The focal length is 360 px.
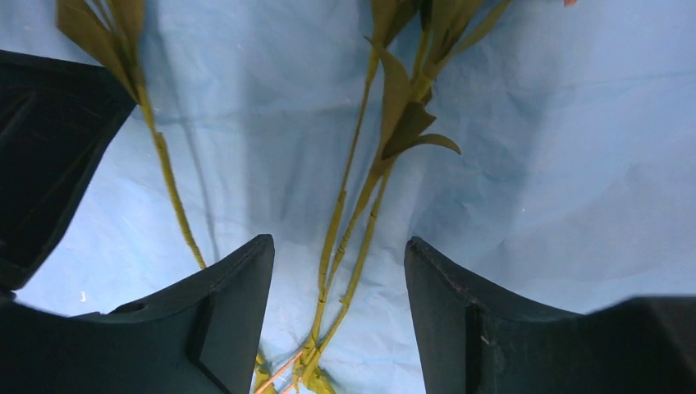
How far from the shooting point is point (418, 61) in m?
0.12

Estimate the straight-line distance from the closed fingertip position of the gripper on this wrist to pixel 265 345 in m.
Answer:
0.08

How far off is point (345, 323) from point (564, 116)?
0.12 meters

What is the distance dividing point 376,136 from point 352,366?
11.6 centimetres

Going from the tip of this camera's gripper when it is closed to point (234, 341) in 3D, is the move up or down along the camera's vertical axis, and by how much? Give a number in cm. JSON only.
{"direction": "down", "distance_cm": 2.1}

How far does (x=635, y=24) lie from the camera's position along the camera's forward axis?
4.11 inches

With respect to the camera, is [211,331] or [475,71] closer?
[211,331]

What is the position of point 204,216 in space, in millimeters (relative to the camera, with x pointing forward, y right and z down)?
(159, -62, 7)

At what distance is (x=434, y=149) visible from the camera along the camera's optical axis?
0.13m

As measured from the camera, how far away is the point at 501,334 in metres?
0.06

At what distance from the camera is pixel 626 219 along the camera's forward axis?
121mm

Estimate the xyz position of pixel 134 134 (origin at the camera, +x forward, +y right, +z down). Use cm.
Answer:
(14.9, -8.9, -2.9)

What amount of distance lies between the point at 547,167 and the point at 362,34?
78mm

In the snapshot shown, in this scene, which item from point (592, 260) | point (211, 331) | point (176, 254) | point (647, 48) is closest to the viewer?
point (211, 331)

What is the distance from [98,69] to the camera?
118 millimetres

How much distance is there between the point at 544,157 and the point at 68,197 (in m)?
0.15

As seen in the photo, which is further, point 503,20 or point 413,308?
point 413,308

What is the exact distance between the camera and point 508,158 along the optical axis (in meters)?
0.12

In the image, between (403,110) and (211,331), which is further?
(403,110)

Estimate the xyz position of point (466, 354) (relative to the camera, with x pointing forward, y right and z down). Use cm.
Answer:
(7.6, 2.6, 3.3)

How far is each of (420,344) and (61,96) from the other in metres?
0.14

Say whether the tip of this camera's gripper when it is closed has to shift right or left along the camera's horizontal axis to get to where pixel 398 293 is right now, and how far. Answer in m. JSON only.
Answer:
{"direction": "right", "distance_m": 0.027}

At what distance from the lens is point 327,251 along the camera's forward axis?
154mm

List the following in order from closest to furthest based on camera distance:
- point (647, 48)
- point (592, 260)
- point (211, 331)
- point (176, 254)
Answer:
point (211, 331) < point (647, 48) < point (592, 260) < point (176, 254)

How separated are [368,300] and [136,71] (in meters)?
0.13

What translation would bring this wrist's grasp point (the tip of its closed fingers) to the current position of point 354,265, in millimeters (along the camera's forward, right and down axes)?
(5, 8, 10)

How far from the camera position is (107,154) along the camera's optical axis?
156mm
